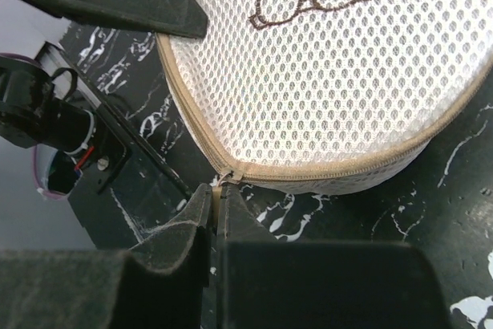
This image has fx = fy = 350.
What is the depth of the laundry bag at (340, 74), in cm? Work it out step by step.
Physical size ≈ 14.0 cm
Edge pixels: (166, 74), (486, 74)
Size in pixels = 486 - 166 = 320 px
Distance = focal length * physical size / size in pixels = 350 * 14.0 / 320 = 15.3 cm
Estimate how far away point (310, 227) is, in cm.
27.0
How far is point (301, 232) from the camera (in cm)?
27.4
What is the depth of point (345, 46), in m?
0.146
